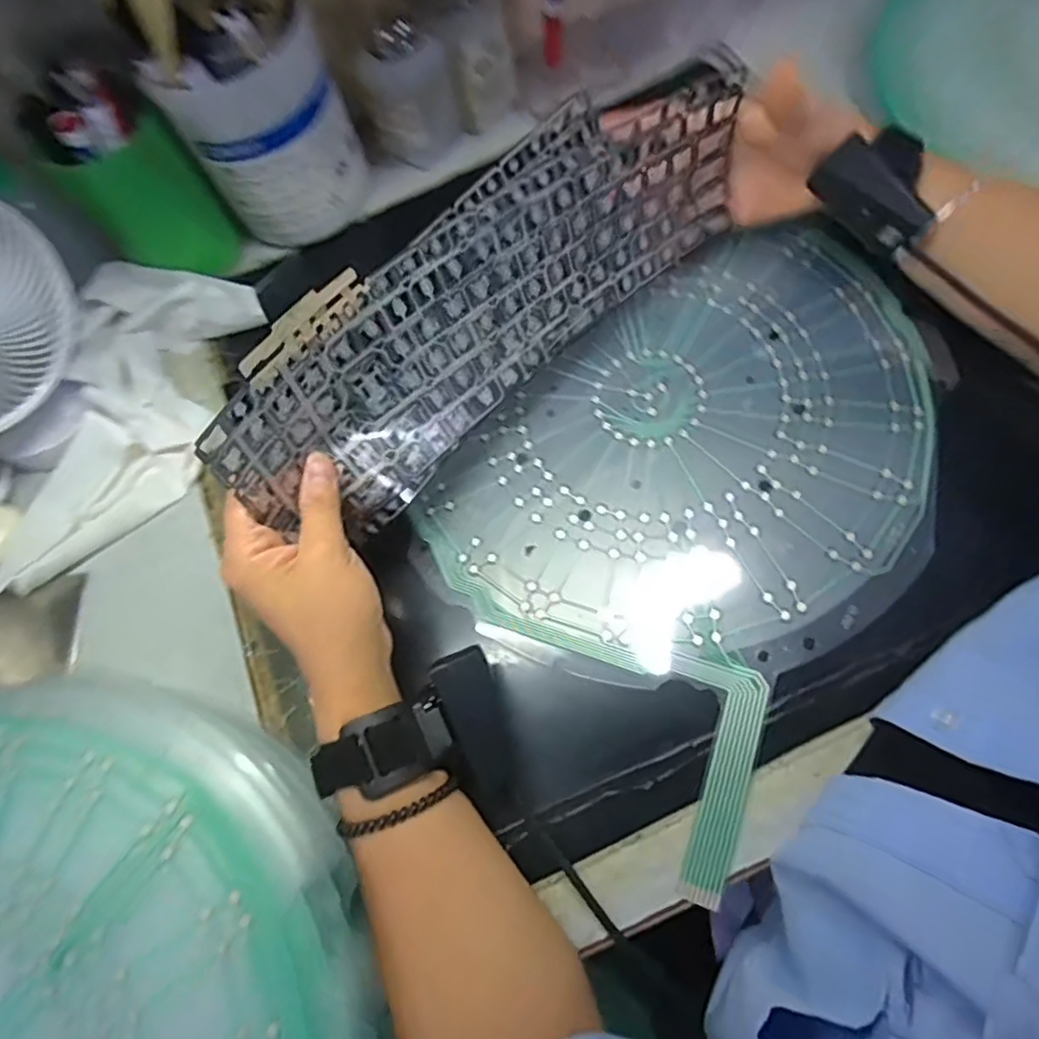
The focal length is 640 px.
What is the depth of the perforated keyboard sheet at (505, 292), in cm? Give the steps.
Opposite edges: (238, 498), (740, 61)
Real size ~ 37.1 cm
Size in pixels = sqrt((740 - 238)**2 + (498 - 61)**2) = 666 px
Depth = focal length * real size / size in pixels = 640 * 37.1 / 666 = 35.7 cm
